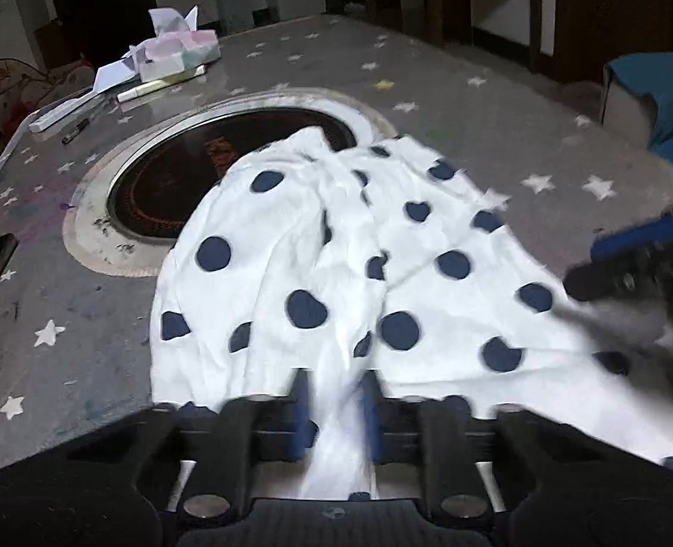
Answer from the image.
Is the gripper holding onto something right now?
Yes, a piece of cloth is pinched between its jaws.

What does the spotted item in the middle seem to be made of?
It seems to be made of soft, thin fabric.

what is distance between the tissue pack at [179, 50] and the grey star-patterned table at [66, 330]
490 millimetres

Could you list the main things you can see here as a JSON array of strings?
["white cloth with dark blue polka dots", "grey table covering with white stars", "round black panel with a pale surround", "pack of tissues", "pale yellow marker-like stick", "dark pen", "black gripper", "blue-green fabric at the right edge"]

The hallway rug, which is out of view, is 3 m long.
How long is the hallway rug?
The hallway rug is 3 m long.

how far the round black cooktop at [191, 175] from pixel [18, 309]
192 millimetres

Out of the tissue pack at [179, 50] and the grey star-patterned table at [66, 330], which one is the farther away?
The tissue pack

